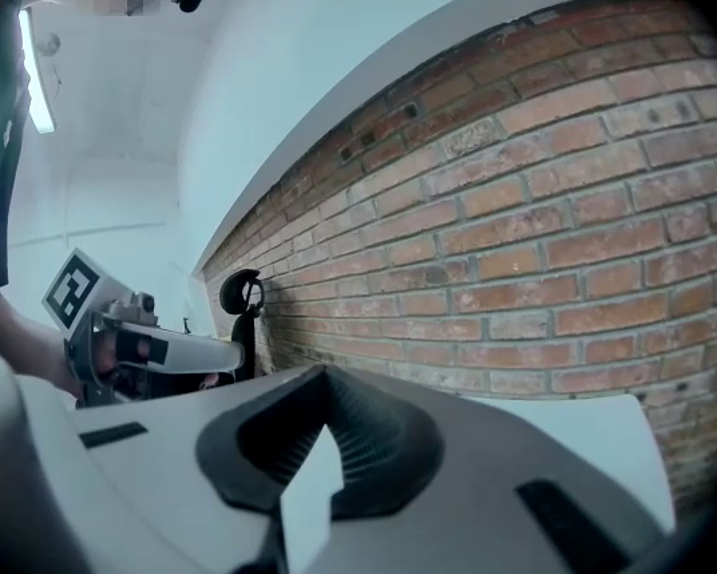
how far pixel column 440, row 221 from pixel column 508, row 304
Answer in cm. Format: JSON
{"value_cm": 19.8}
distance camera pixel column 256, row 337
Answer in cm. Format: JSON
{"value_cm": 108.1}
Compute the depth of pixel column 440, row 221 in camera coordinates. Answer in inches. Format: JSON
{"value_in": 14.6}
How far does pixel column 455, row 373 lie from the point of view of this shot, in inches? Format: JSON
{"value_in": 16.3}
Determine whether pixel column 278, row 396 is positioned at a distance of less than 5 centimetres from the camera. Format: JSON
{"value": false}
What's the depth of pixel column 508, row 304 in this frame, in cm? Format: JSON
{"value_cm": 32.6}
